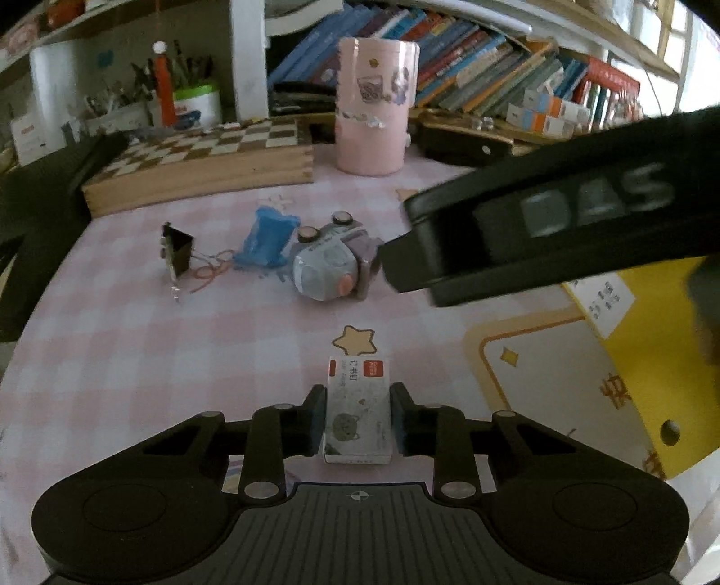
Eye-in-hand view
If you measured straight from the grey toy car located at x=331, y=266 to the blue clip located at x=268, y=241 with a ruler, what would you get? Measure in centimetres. 6.1
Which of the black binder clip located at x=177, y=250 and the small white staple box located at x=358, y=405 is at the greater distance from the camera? black binder clip
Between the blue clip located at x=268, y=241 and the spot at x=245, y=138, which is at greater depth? spot at x=245, y=138
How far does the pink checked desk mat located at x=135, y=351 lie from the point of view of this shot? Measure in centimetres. 18.4
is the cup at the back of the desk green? no, it's pink
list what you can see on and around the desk A small white box, a grey toy-like object, a black clip, something blue and crumpled, a pink cup, a checkered board, a row of books and a yellow item on a pink checked surface.
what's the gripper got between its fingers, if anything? a small white box with red marks
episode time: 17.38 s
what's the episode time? 17.38 s
